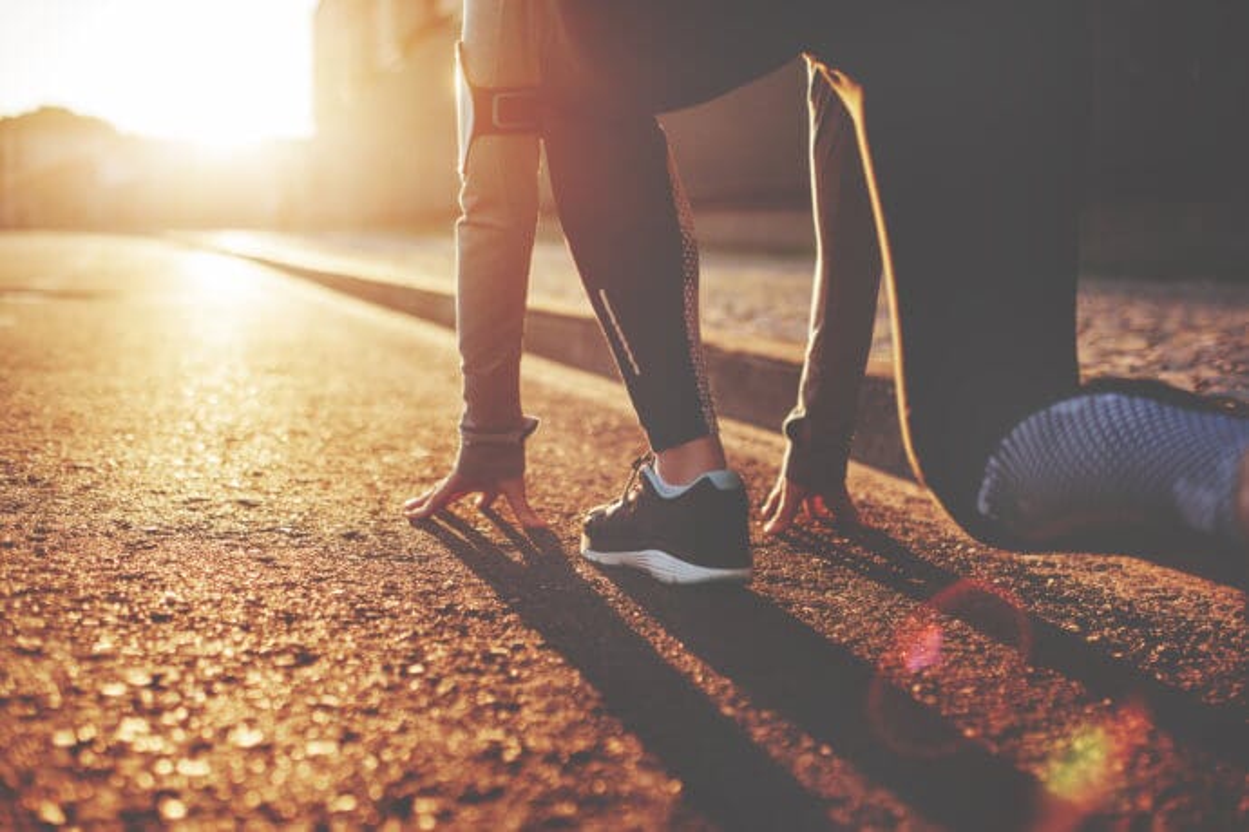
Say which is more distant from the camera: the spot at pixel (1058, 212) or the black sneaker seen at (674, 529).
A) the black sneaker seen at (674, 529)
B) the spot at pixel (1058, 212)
A)
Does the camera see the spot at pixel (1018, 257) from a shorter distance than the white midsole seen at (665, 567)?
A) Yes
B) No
A)
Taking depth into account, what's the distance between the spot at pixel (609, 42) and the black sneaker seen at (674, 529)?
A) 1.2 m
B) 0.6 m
B)
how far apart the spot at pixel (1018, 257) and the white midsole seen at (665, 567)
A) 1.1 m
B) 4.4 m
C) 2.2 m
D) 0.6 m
D)
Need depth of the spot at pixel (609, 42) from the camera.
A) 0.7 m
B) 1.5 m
B)
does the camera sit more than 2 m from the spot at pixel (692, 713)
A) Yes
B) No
B)
